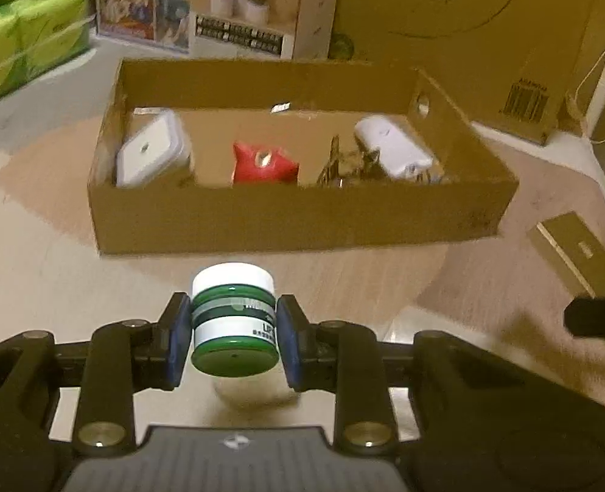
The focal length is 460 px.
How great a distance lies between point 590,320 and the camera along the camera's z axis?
6.97 inches

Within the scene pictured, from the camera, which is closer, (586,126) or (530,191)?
(530,191)

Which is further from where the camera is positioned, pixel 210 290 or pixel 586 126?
pixel 586 126

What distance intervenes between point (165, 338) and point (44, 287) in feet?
0.726

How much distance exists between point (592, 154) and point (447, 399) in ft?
2.146

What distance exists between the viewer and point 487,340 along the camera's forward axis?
1.029ft

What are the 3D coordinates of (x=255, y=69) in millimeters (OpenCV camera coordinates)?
(-46, -182, 443)

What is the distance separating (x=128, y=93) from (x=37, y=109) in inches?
4.48

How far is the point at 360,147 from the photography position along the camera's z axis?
461 millimetres

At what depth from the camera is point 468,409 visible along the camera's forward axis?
0.228ft

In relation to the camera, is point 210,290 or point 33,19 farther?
point 33,19

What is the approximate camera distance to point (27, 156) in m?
0.368

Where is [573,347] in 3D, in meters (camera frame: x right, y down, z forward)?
(0.223, 0.087, 0.317)

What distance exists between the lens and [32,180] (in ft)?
1.134

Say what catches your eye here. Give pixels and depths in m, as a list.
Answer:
- red toy (263, 167): 0.307 m
- open cardboard box (297, 222): 0.319 m
- white container (151, 149): 0.332 m
- small green-and-white jar (233, 318): 0.138 m

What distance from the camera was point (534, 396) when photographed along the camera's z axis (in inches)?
2.78

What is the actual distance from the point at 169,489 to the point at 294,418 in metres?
0.211

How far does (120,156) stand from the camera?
1.154 ft
